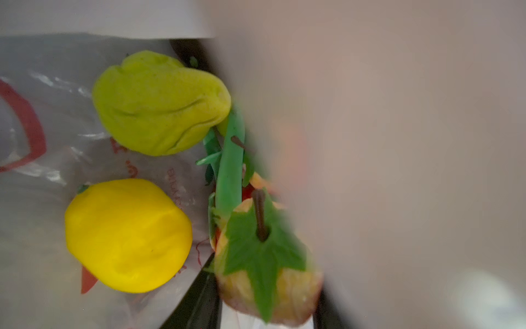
Would a person carrying the plastic bag at (59, 152) over to the green bumpy fruit at (159, 102) have to move it toward the right or the left side of the photo?

Right

In the photo, compared with the yellow fruit at (128, 231), is the plastic bag at (59, 152) down or up?

Up

For the green bumpy fruit at (159, 102) to reach the location of the yellow fruit at (128, 231), what distances along the camera's left/right, up/down and forward/back are needed?

0.9 in left / 2.8 in down / 0.3 in forward

